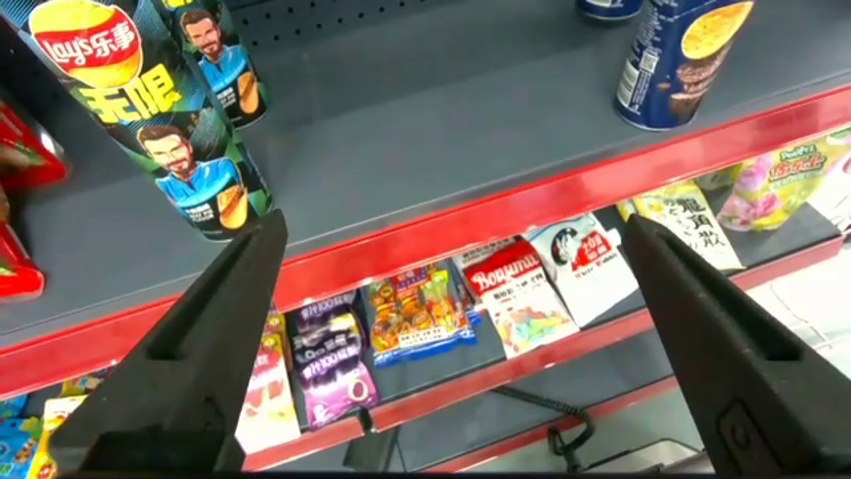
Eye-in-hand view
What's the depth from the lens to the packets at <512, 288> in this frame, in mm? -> Approximately 710 mm.
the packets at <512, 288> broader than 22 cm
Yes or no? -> No
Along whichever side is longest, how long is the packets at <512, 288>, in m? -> around 0.167 m
